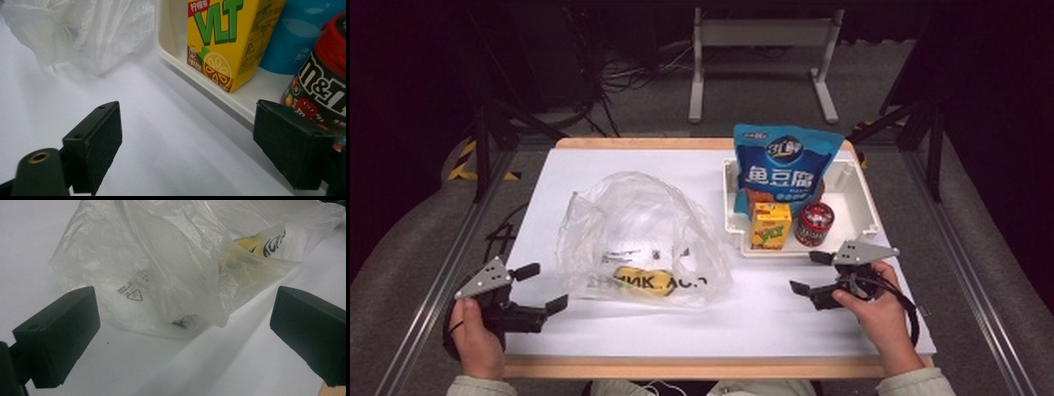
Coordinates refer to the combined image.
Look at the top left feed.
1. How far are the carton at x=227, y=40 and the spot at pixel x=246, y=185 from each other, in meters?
Between the carton at x=227, y=40 and the spot at pixel x=246, y=185, the distance is 0.109m.
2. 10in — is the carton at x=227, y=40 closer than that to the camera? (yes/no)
yes
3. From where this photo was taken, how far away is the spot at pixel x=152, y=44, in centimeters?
The spot at pixel x=152, y=44 sits 23.4cm from the camera.
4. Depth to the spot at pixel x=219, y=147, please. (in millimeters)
The spot at pixel x=219, y=147 is at a depth of 142mm.
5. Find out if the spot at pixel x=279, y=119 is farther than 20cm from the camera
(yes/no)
no
